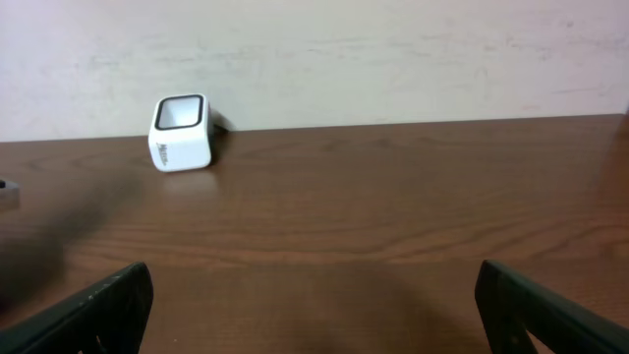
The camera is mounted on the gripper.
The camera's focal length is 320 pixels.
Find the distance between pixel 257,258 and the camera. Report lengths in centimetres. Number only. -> 32.6
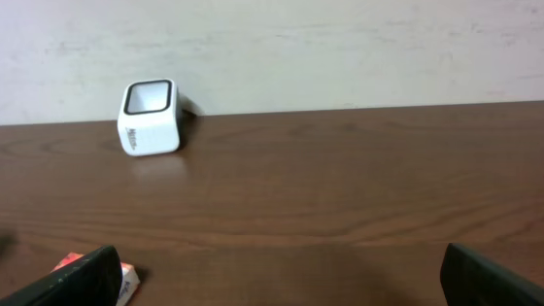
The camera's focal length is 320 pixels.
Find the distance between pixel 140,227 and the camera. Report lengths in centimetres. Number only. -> 35.3
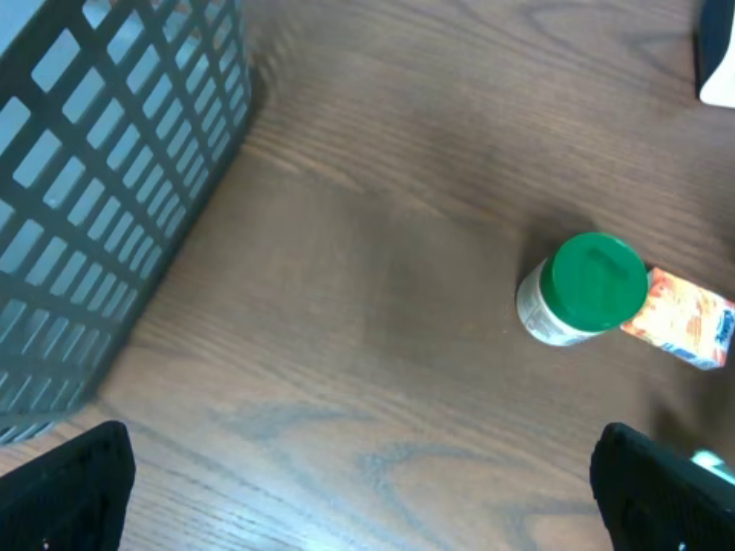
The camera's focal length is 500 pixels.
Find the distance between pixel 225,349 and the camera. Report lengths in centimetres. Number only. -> 39.7
